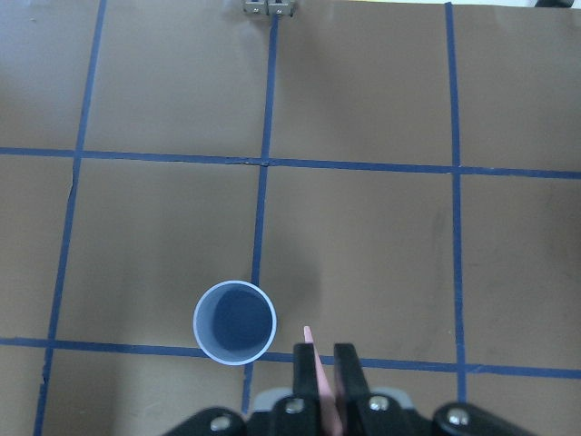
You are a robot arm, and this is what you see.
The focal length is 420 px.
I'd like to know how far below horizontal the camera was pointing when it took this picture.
79 deg.
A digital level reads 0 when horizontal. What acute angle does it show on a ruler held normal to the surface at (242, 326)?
88 deg.
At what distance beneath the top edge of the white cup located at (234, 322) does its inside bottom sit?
10 centimeters.
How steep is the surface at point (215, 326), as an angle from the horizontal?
84 deg.
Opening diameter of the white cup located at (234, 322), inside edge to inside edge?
7 centimeters.
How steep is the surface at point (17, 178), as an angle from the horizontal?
0 deg.
